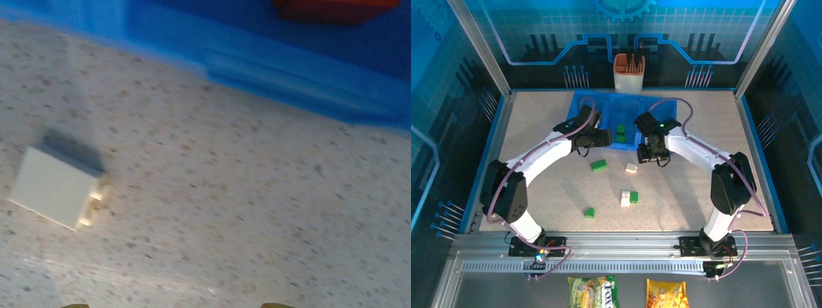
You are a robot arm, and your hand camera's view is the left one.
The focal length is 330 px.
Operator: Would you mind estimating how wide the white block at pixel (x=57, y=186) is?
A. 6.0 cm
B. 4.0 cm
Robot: B
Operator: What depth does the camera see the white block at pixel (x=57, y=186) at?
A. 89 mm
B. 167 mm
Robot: B
